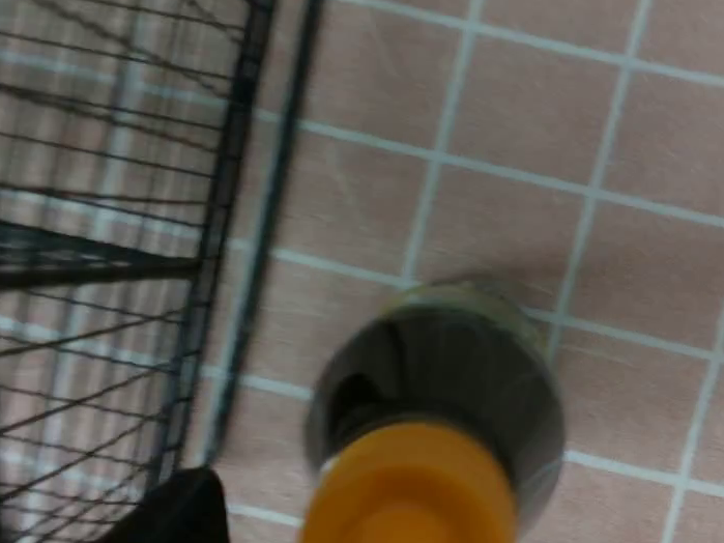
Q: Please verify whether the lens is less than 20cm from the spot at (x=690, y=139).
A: No
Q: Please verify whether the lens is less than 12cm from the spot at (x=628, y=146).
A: No
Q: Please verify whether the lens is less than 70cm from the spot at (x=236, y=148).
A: Yes
